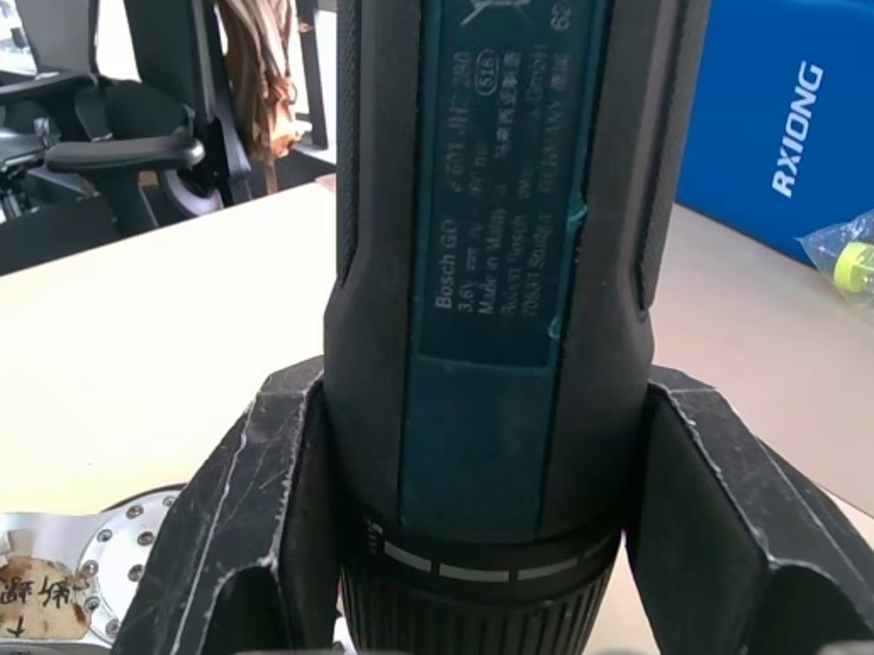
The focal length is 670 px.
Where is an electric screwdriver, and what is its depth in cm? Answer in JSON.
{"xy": [520, 33], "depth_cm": 5.6}
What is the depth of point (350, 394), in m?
0.07
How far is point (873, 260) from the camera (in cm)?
45.1
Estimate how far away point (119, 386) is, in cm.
40.9
